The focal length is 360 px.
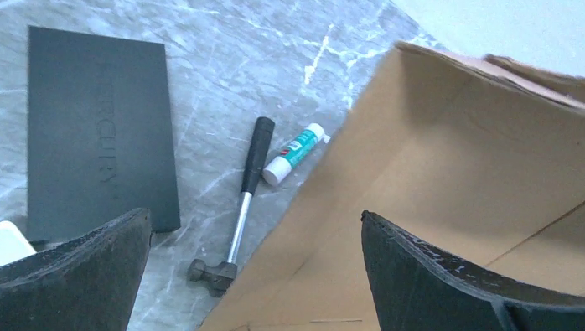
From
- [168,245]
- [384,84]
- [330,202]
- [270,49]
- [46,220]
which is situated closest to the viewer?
[384,84]

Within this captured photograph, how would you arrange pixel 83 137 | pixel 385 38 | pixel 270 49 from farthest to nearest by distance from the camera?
pixel 385 38 > pixel 270 49 > pixel 83 137

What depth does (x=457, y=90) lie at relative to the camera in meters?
0.149

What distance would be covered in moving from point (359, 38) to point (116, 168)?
13.73 inches

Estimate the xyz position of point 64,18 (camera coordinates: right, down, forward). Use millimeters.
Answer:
(-192, -125, 295)

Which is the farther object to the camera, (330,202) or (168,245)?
(168,245)

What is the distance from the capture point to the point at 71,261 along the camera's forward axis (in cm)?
8.6

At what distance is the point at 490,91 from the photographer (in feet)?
0.505

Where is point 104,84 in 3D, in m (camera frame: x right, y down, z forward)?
(-0.146, -0.063, 0.273)

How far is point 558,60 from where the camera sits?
55.2cm

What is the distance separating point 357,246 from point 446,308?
0.533ft

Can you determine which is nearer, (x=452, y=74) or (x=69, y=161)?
(x=452, y=74)

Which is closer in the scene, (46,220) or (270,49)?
(46,220)

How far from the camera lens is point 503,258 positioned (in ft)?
0.950

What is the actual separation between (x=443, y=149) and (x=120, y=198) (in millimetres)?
215

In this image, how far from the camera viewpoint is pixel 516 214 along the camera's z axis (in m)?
0.245

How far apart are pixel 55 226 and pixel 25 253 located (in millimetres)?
23

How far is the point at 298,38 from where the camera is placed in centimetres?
42.3

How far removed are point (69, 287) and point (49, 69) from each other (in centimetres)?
23.4

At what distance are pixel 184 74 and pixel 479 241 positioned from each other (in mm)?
282

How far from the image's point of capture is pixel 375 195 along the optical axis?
19.5cm

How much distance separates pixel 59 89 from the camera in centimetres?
25.5

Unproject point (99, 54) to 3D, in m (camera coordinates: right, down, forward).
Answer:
(-0.152, -0.087, 0.277)
